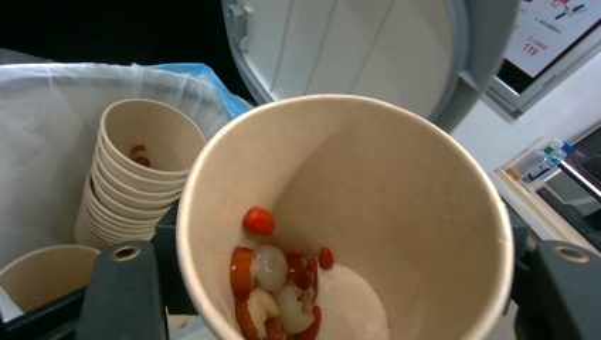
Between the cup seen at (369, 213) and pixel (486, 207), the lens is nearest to pixel (486, 207).
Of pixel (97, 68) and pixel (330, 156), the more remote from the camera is pixel (97, 68).
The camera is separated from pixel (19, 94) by 18.2 cm.
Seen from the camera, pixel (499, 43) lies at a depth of 12.3 cm.
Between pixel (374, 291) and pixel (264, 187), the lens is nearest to pixel (264, 187).
